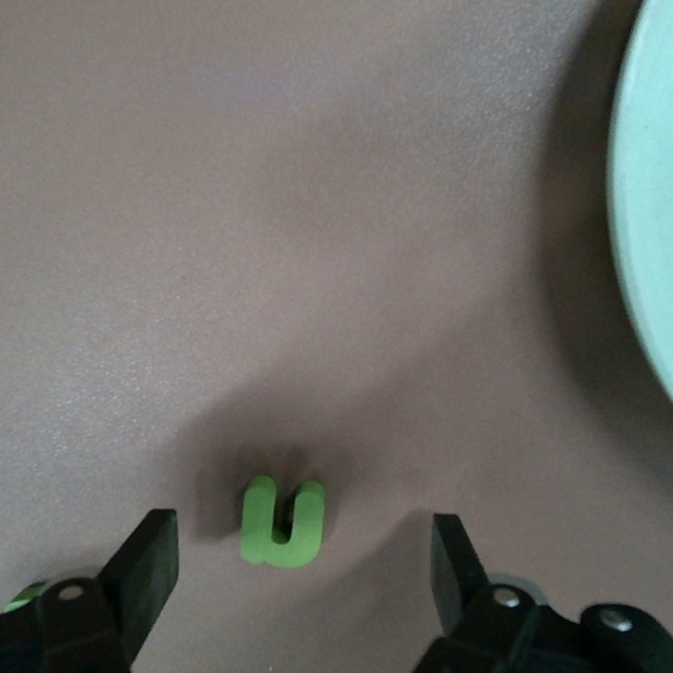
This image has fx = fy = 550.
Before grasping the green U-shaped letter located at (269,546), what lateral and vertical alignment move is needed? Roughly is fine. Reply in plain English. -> Move 0.01 m left and 0.01 m up.
